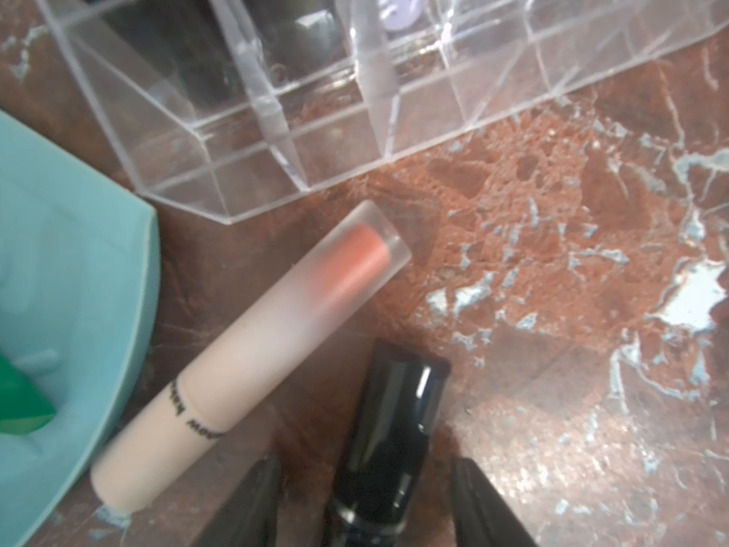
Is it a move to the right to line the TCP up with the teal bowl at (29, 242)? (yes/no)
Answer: No.
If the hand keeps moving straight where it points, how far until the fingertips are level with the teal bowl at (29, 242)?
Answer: Approximately 2.9 cm.
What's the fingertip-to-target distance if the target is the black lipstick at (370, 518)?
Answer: Approximately 1.5 cm.
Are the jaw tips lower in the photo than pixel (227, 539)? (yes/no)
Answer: No.
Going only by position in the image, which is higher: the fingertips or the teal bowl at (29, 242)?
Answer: The teal bowl at (29, 242).
